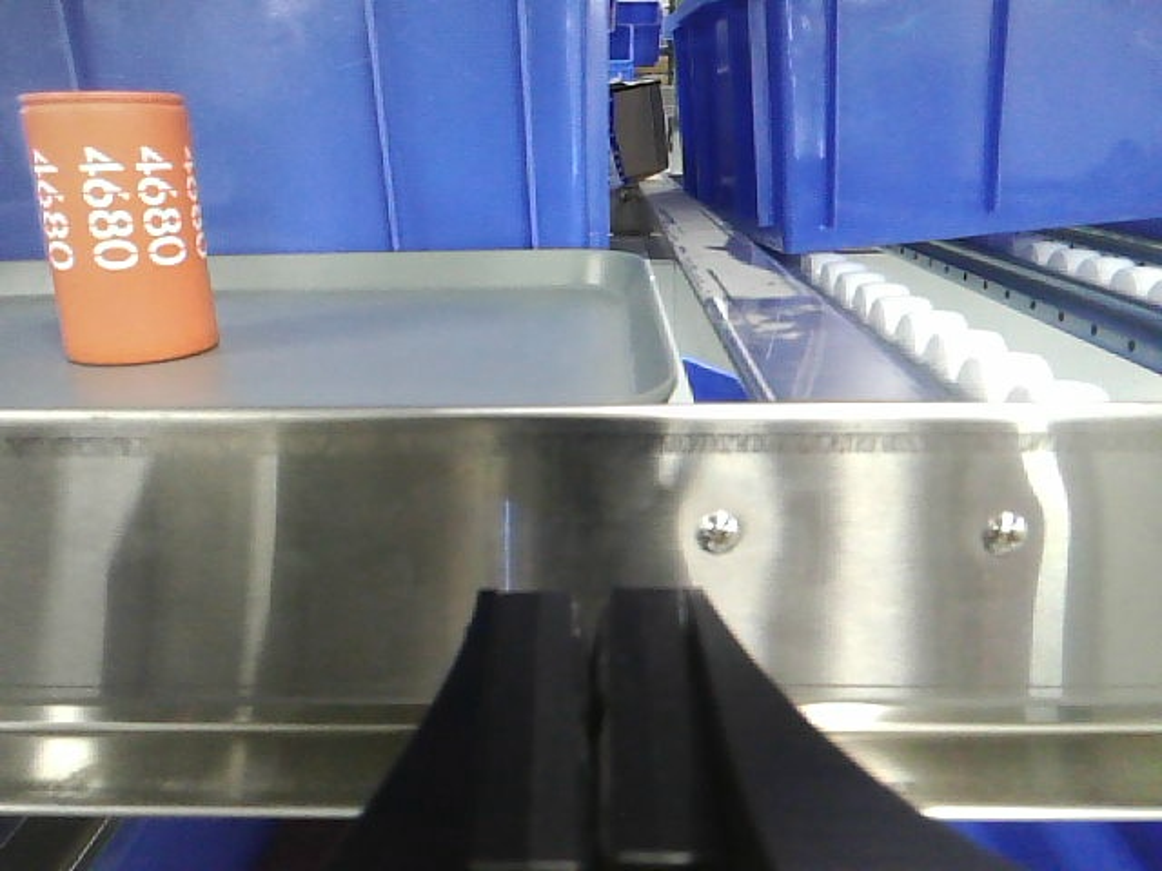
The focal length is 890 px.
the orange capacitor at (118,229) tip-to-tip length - 8 cm
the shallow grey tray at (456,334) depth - 33 cm
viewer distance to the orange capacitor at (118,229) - 26 cm
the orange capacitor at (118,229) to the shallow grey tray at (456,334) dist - 11 cm
